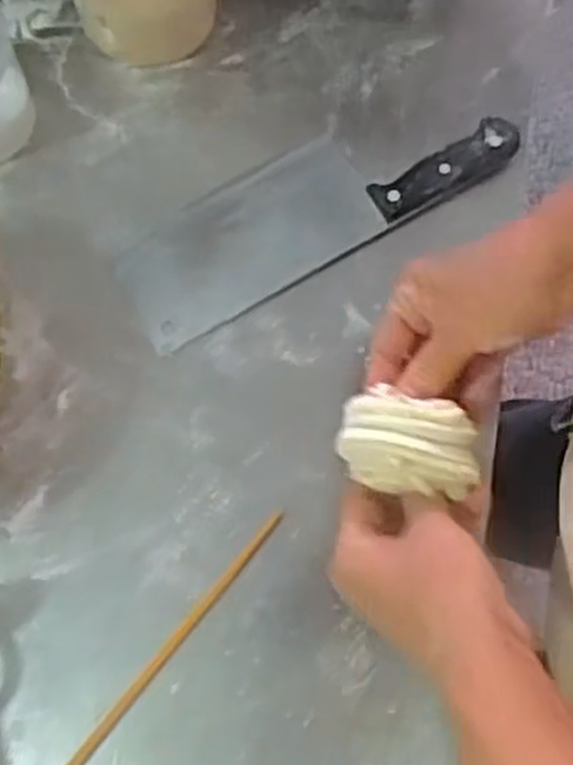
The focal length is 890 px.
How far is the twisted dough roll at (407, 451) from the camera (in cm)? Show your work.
Endpoints: (335, 444), (478, 444)
Physical size ≈ 7.3 cm
Size in the image = 478 - 335 = 143 px
Depth = focal length · physical size / size in the image = 890 · 7.3 / 143 = 45.4 cm
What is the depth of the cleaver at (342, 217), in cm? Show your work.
Endpoints: (140, 327), (510, 122)
Physical size ≈ 28.3 cm
Size in the image = √((510 - 140)² + (327 - 122)²) = 423 px
Depth = focal length · physical size / size in the image = 890 · 28.3 / 423 = 59.5 cm
